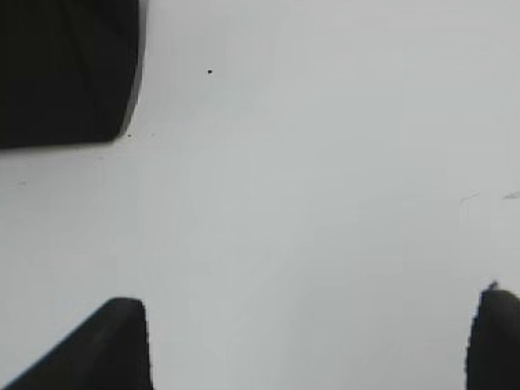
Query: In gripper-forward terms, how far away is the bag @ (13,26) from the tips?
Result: 0.276 metres.
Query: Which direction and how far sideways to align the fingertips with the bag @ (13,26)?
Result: Left by 0.154 metres.
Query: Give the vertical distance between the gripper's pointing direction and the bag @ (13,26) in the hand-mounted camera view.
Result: Up by 0.011 metres.
